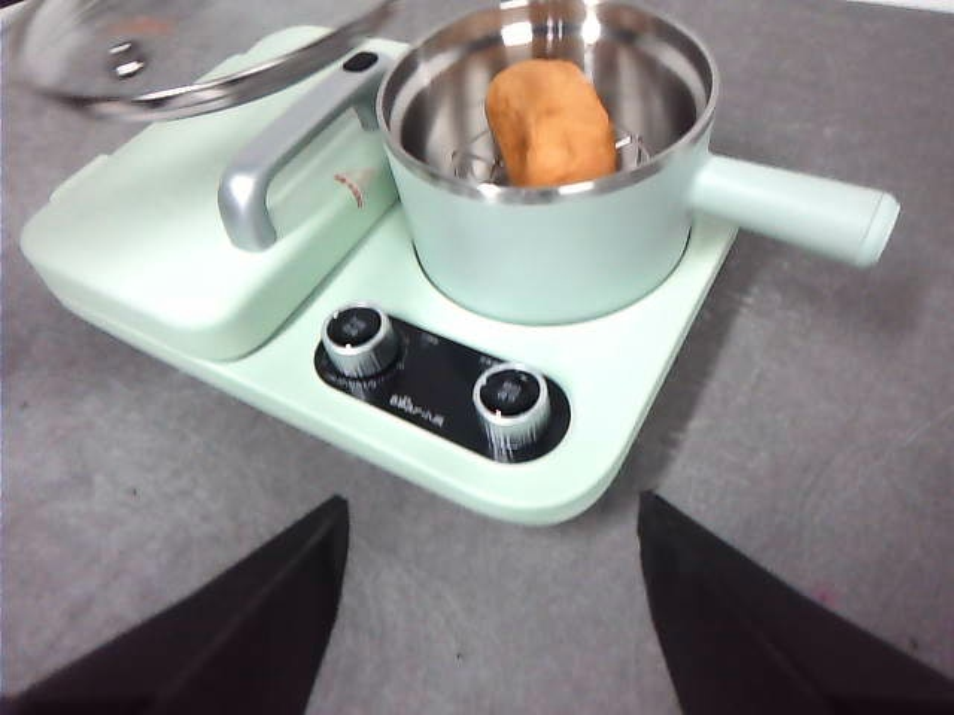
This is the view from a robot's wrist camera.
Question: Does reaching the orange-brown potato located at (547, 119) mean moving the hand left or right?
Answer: right

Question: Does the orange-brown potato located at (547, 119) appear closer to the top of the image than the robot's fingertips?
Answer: yes

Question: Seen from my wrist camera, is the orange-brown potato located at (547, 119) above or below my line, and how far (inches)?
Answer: up by 2.4 inches

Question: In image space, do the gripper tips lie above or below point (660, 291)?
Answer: below

